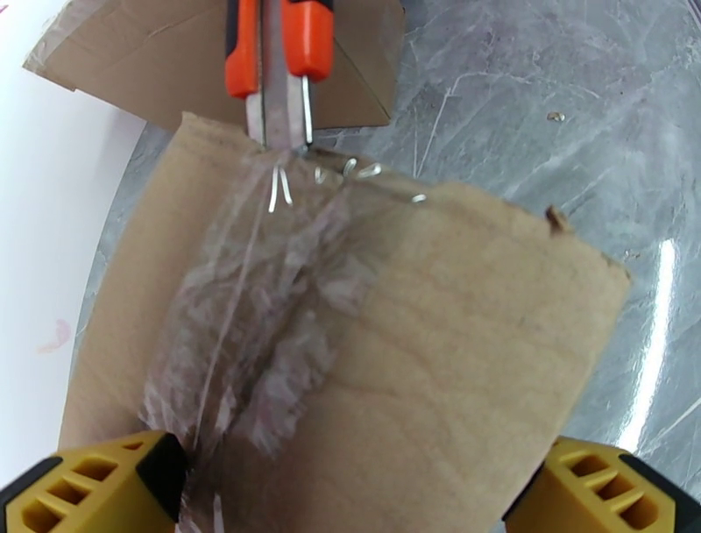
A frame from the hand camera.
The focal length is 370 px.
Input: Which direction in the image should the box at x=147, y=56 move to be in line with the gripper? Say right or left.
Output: Right.
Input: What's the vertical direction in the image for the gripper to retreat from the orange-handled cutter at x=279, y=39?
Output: Down.
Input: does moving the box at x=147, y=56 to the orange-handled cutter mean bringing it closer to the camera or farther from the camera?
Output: Closer.
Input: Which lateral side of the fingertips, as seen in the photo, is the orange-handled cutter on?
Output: Left.
